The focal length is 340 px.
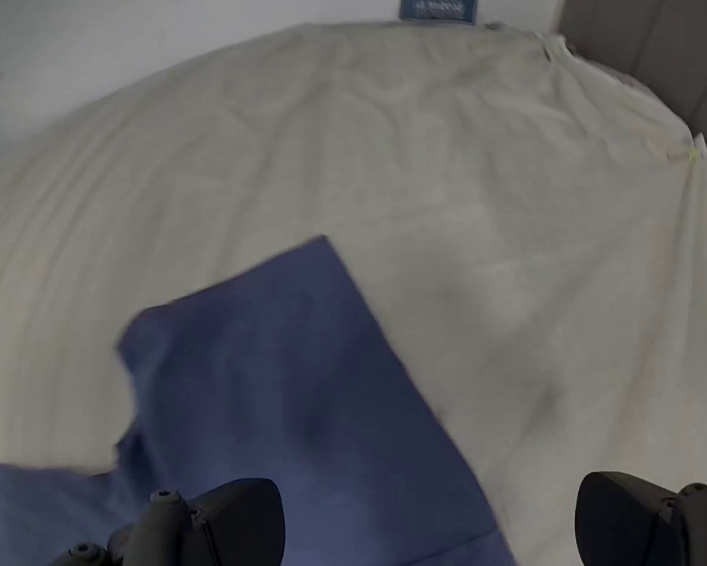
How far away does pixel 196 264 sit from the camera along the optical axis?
0.247 metres

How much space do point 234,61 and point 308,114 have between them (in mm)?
338

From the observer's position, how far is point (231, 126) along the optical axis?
1.191 feet

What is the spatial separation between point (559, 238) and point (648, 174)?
6.62 inches

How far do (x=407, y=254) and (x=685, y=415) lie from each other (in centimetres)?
21.6

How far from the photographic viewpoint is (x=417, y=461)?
5.92 inches

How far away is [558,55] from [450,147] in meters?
0.378

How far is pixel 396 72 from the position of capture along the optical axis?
0.403m

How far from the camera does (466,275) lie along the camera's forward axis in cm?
20.7

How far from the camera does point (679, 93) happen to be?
26.5 cm

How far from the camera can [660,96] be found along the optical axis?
11.91 inches

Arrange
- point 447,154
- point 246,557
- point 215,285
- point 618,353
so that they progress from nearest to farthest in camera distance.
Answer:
point 246,557
point 618,353
point 215,285
point 447,154

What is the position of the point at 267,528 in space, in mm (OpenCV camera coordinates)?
(-31, 73, 86)

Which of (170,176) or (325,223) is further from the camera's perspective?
(170,176)

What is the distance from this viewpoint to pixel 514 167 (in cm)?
26.3

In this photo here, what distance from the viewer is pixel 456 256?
217 mm

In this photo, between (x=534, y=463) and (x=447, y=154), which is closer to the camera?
(x=534, y=463)

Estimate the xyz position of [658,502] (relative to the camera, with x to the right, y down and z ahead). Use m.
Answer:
(0.069, 0.052, 0.046)

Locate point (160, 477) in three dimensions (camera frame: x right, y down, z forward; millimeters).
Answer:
(-121, 107, 163)

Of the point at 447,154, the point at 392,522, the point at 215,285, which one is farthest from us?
the point at 447,154

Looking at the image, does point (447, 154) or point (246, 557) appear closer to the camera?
point (246, 557)

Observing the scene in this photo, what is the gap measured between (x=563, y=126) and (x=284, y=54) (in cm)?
46.6

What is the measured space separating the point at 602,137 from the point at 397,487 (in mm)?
386
